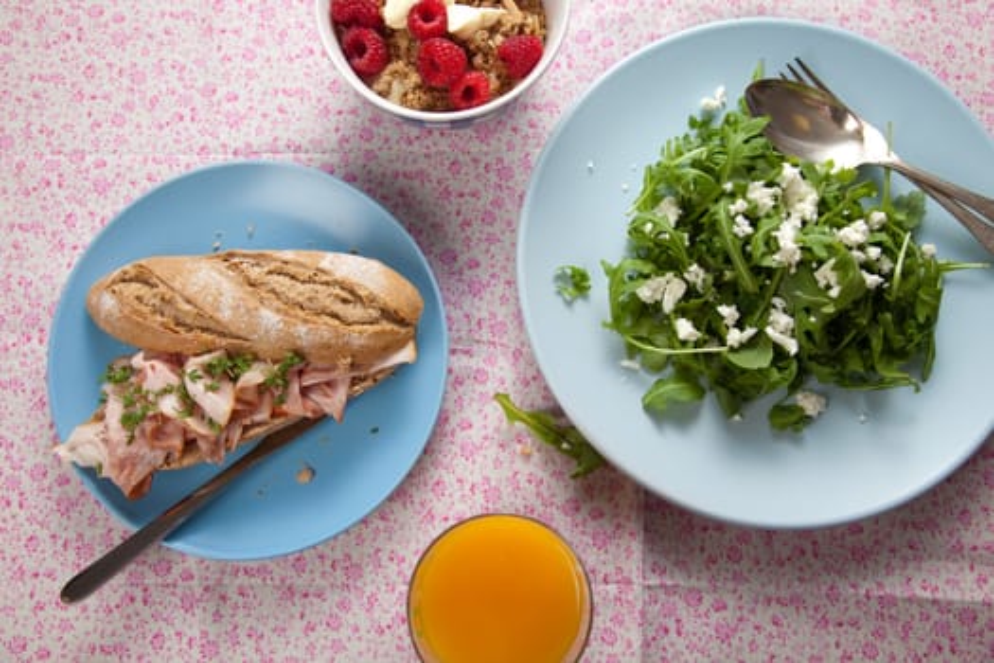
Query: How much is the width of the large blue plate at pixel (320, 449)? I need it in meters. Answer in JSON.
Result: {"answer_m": 0.210}
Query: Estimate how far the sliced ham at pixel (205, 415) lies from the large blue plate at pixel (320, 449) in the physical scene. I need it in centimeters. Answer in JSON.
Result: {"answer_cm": 6.7}
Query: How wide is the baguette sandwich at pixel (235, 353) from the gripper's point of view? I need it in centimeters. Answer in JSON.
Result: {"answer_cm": 9.7}
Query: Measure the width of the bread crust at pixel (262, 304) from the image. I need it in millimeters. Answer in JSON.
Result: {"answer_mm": 55}
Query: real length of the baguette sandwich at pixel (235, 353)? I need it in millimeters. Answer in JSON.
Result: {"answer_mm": 201}
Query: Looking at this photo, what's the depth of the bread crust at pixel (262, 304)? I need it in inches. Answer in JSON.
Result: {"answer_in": 23.4}
